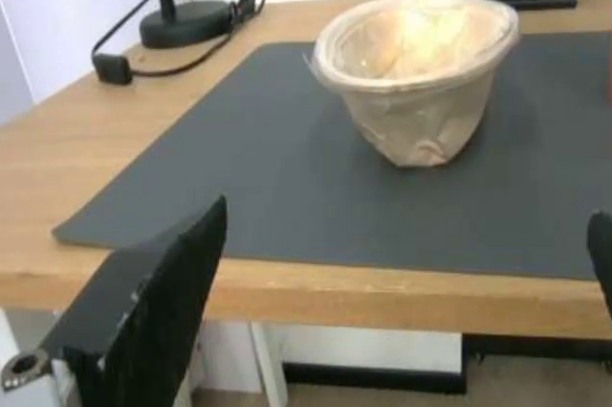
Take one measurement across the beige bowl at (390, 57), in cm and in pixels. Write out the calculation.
Real span ≈ 13.2 cm
Opposite edges: (325, 28), (485, 100)
Span in the image = √((485 − 325)² + (100 − 28)²) = 175 px
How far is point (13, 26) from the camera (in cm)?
94.2
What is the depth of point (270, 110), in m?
0.459
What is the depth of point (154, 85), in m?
0.563
